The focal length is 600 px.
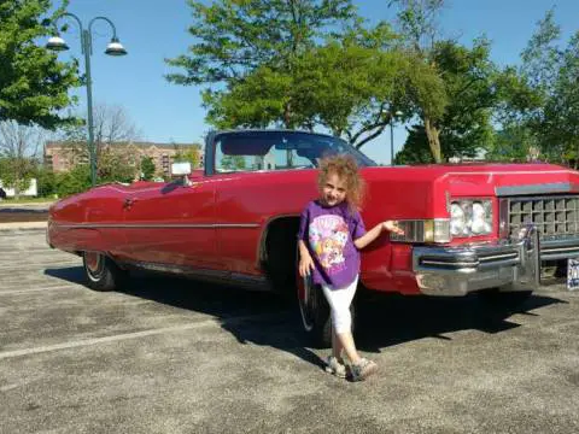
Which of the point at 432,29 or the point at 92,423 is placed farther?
the point at 432,29

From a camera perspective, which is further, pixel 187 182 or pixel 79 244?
pixel 79 244

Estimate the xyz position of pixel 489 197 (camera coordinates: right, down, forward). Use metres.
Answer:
(1.17, -0.12, 3.44)

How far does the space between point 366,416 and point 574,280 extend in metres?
1.73

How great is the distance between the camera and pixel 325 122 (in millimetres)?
24862

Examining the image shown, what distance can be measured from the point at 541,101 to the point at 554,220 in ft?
104

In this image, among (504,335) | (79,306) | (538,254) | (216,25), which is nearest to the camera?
(538,254)

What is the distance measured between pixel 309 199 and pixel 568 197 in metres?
1.70

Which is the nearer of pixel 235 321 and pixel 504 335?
pixel 504 335

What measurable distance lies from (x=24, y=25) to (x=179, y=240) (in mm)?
18775

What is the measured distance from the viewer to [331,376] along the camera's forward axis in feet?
11.2

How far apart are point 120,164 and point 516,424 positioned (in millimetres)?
49455

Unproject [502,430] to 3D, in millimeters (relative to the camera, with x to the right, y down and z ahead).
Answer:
(922, 928, 2539)

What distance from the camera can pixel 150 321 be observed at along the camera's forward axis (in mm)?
5074

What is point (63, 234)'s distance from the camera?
276 inches

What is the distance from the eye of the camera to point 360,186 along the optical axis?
3.25 meters

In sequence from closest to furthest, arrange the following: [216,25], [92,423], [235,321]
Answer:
1. [92,423]
2. [235,321]
3. [216,25]

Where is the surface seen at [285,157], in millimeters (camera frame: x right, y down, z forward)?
(-34, -505, 5067)

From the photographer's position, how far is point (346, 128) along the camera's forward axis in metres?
27.5

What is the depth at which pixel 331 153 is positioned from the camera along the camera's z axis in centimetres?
521

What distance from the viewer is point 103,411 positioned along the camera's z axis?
9.93ft

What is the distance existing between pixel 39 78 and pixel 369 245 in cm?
2013

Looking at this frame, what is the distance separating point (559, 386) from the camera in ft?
9.99
